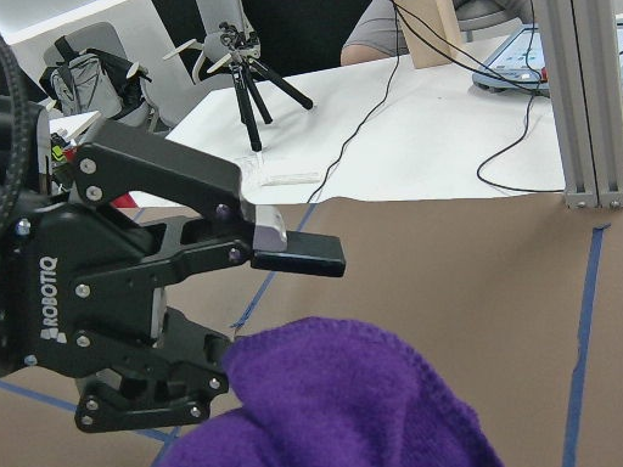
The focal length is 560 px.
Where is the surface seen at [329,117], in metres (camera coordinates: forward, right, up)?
(1.311, 0.041, 0.273)

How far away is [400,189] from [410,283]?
357mm

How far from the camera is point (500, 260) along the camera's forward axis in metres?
0.641

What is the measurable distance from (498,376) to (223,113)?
1.221 meters

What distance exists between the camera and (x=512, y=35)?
1.192 m

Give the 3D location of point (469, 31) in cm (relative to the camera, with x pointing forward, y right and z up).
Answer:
(151.5, 42.8, 55.1)

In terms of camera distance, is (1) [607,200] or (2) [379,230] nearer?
(1) [607,200]

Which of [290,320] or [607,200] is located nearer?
[607,200]

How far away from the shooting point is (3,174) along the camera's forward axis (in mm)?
238

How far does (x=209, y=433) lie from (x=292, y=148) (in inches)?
43.24

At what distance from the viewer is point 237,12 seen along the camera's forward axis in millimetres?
2530

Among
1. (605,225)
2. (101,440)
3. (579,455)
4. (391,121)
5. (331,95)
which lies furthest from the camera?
(331,95)

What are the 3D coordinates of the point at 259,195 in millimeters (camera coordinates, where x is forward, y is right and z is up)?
(1168, -108, 80)

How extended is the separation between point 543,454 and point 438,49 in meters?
0.993

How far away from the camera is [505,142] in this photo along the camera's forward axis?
0.974 m

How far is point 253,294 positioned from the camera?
0.768m

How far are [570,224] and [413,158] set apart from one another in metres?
0.444

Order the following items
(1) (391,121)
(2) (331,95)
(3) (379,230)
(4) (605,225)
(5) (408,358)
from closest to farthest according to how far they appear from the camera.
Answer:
(5) (408,358)
(4) (605,225)
(3) (379,230)
(1) (391,121)
(2) (331,95)

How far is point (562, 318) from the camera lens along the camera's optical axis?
1.821 feet

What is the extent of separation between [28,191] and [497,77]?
102.0 cm

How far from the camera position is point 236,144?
4.559 ft

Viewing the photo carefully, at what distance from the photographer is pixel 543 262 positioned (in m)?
0.614
